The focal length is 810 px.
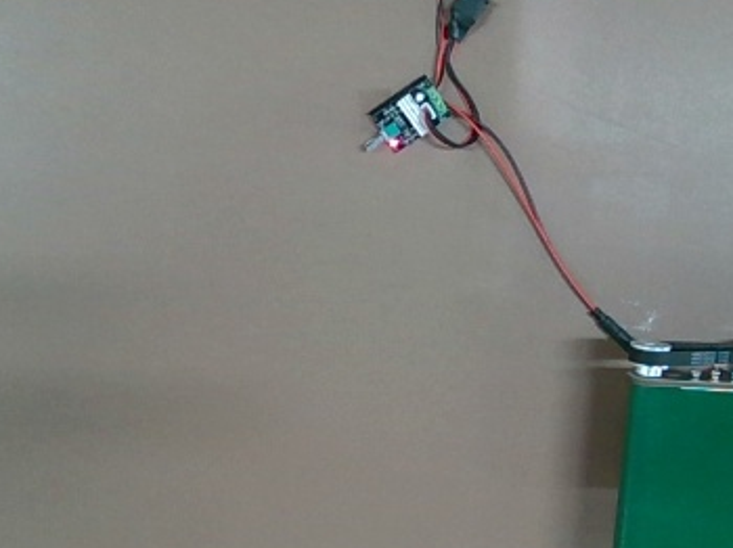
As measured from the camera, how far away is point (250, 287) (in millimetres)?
599

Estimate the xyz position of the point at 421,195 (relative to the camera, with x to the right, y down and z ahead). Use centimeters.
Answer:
(4.1, -5.7, 59.5)

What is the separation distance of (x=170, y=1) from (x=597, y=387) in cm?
42.4

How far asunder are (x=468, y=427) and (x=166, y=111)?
323mm

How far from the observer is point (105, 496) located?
61.3 cm

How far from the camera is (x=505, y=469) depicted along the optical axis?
0.622 meters

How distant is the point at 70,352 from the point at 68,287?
0.048 m

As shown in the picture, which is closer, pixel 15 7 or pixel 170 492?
pixel 15 7

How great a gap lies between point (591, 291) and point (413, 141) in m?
0.175

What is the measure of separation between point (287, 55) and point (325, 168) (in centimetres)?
8.4

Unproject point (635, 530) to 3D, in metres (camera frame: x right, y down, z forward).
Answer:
(0.188, 0.179, 0.561)

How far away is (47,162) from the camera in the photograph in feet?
1.913

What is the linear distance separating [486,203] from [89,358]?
31.5cm

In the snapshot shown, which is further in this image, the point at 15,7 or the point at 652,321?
the point at 652,321

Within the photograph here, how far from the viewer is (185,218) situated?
0.591m

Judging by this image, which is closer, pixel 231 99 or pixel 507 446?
pixel 231 99

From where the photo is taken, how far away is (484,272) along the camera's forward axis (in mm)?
604

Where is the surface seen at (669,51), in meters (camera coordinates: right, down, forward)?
(0.221, -0.163, 0.589)

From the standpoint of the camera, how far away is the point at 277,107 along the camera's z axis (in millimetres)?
584

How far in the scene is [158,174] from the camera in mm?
587

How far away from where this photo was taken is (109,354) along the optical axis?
1.972ft
